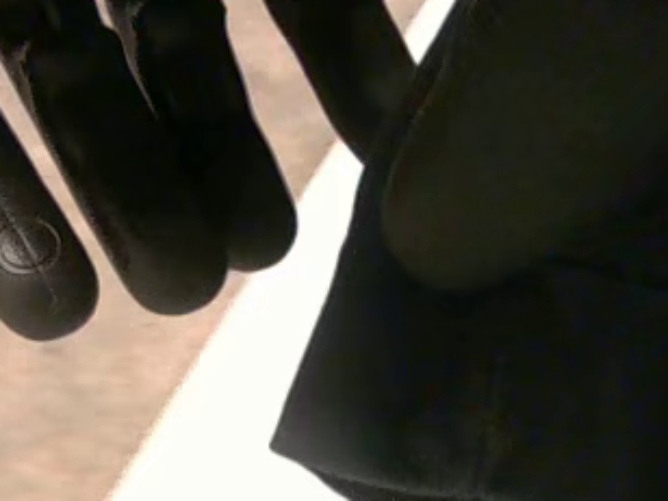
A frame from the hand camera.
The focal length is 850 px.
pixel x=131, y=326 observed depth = 63.5 centimetres
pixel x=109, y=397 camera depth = 63.2 centimetres
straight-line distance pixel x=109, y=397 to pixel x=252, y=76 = 26.9 centimetres
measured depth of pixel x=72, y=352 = 61.9 centimetres
